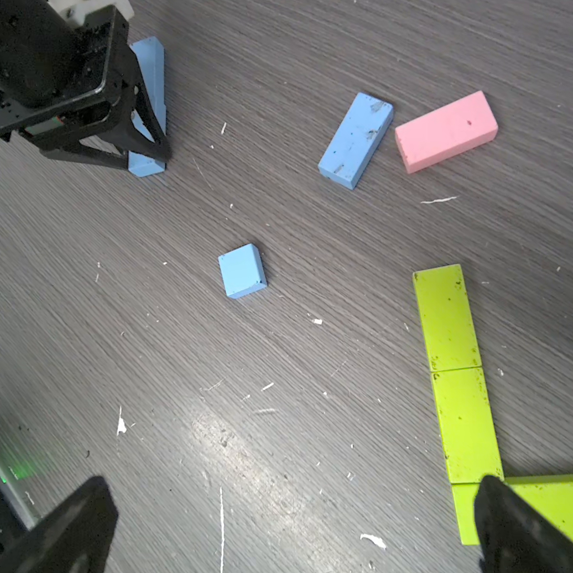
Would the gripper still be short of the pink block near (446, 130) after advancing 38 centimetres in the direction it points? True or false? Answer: False.
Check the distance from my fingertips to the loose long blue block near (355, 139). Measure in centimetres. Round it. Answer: About 23 centimetres.
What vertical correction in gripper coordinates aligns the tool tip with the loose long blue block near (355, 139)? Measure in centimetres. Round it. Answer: Up: 5 centimetres.
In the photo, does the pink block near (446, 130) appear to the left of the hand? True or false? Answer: False.
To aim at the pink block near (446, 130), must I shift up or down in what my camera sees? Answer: Up.
